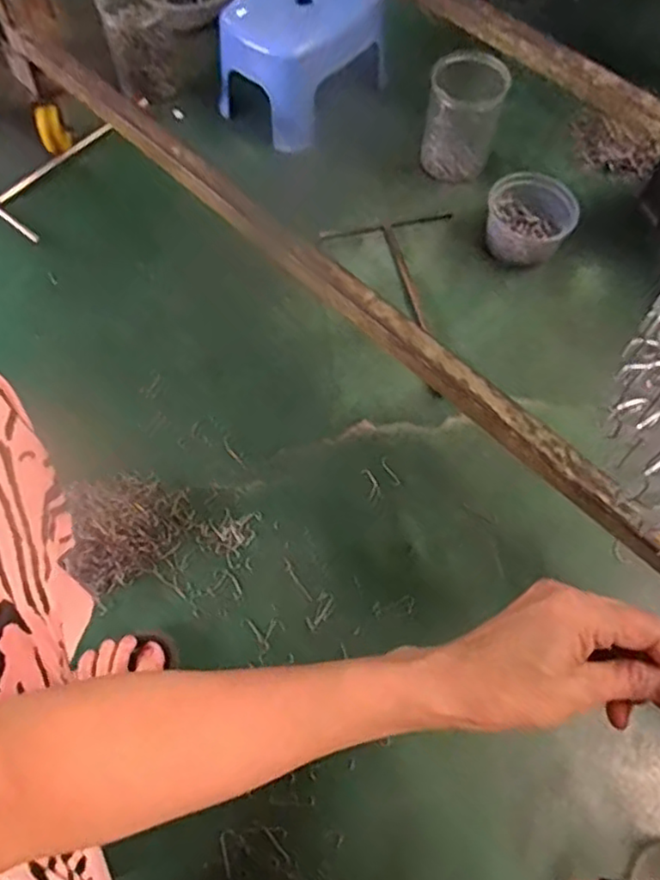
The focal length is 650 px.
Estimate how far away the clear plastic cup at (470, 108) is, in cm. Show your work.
Edge pixels: (479, 50), (439, 180)
Real size ≈ 19.2 cm
Size in the image = sqrt((479 - 439)^2 + (180 - 50)^2) = 136 px
Depth = focal length * real size / size in the image = 650 * 19.2 / 136 = 91.8 cm
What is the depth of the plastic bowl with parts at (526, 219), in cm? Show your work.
Edge pixels: (485, 222), (579, 221)
Real size ≈ 12.6 cm
Size in the image = sqrt((579 - 485)^2 + (222 - 221)^2) = 94 px
Depth = focal length * real size / size in the image = 650 * 12.6 / 94 = 87.1 cm
